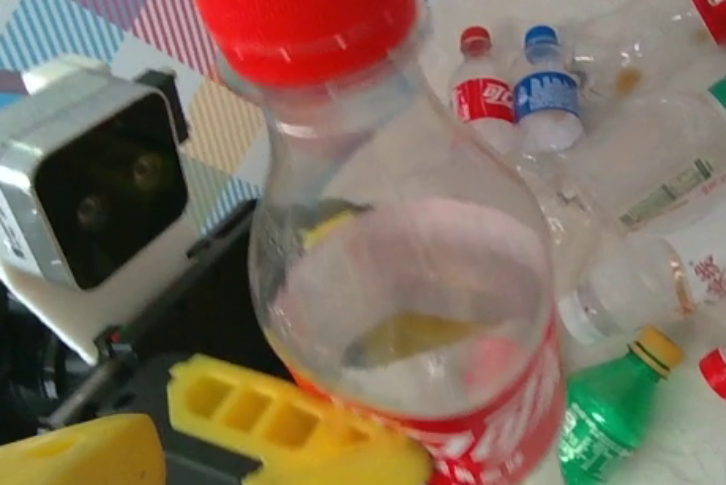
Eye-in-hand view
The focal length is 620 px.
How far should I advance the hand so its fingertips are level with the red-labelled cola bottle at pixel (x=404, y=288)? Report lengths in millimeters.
Looks like 28 mm.
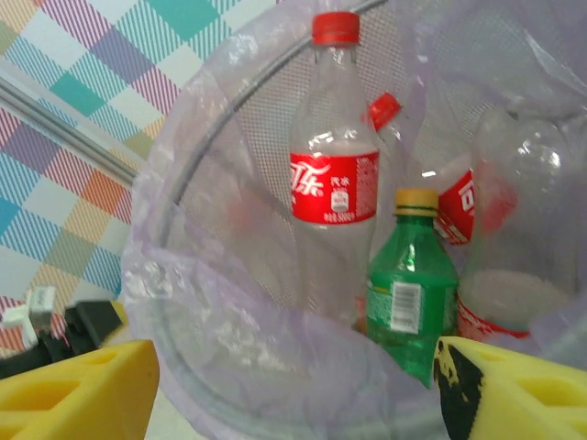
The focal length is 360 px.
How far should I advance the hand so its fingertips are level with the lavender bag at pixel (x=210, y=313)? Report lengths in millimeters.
Looks like 66 mm.
